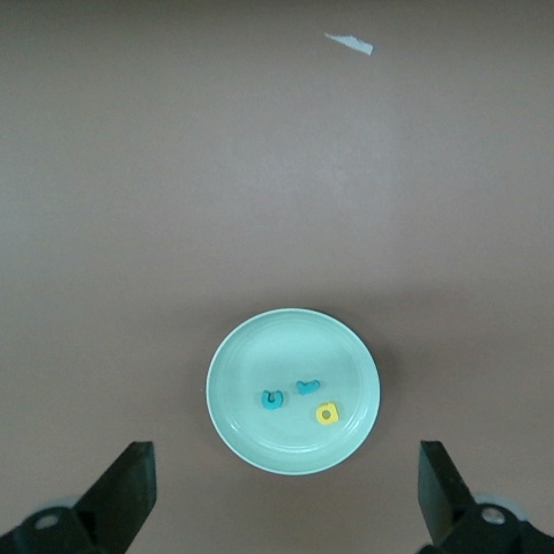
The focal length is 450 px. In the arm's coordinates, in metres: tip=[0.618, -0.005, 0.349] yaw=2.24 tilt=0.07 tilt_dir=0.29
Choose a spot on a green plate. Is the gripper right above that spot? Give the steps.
Green plate: at (278, 349)
Where the gripper would land: (315, 288)
Offset right in the picture ≈ -0.044 m
Offset up in the picture ≈ -0.070 m
Picture right, in the arm's axes = (cos(yaw), sin(yaw)) = (cos(2.24), sin(2.24)) = (-0.620, 0.784)
Picture up, in the arm's axes = (-sin(yaw), cos(yaw)) = (-0.784, -0.620)
Move = offset right × picture right + offset up × picture up = -0.044 × (-0.620, 0.784) + (-0.070) × (-0.784, -0.620) = (0.082, 0.009) m
Target = tip + move = (0.618, -0.005) + (0.082, 0.009) = (0.700, 0.004) m
Length of the move = √(0.082² + 0.009²) = 0.082 m
Lined up (within 0.02 m)? 0.082 ≥ 0.02, so no
